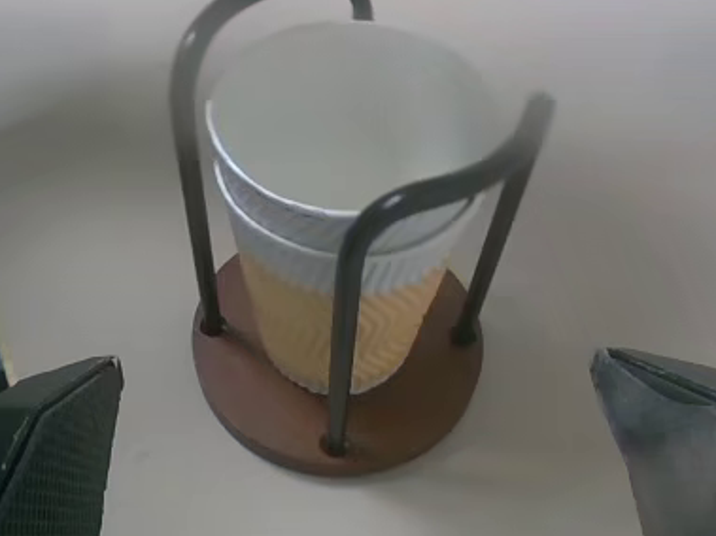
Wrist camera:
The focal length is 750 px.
> Pick the farther one: the spot at pixel (306,357) or the spot at pixel (346,108). Format: JSON
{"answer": "spot at pixel (306,357)"}
> What distance is the spot at pixel (78,380) from the camera at? I need it in mm. Format: JSON
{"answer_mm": 86}
> Estimate depth: the spot at pixel (337,208). I need it in mm. Format: JSON
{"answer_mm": 172}
> Tell me the distance from the viewpoint to the spot at pixel (630,384). I need it in mm. Format: JSON
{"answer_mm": 95}
> Along the camera's optical axis, how much farther is the spot at pixel (433,467) than the spot at pixel (384,293)? I need it in mm. Format: JSON
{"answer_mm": 53}
> Compute the norm of the vector from the spot at pixel (337,208) to the spot at pixel (630,384). I need it in mm. Format: JSON
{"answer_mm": 91}
> need distance the spot at pixel (78,380) to the spot at pixel (346,108)
I need it in mm. Format: JSON
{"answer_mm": 119}
